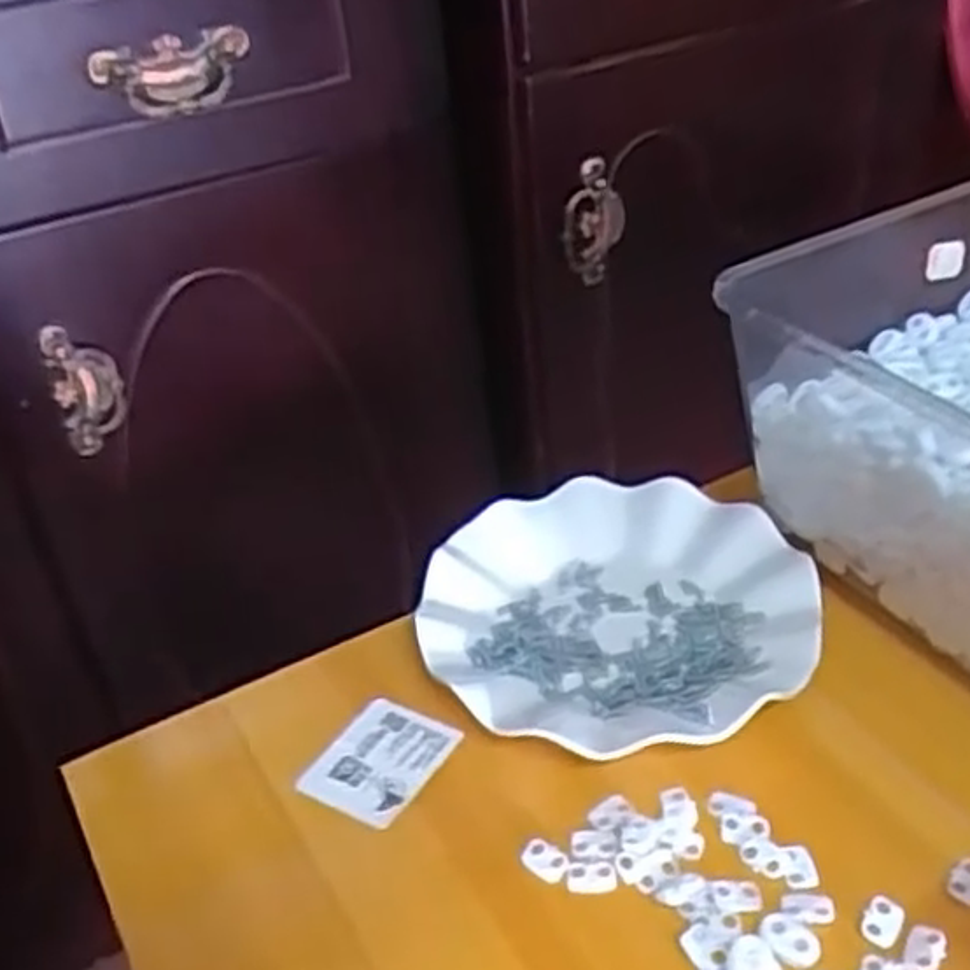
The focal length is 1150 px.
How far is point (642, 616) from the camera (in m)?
0.537
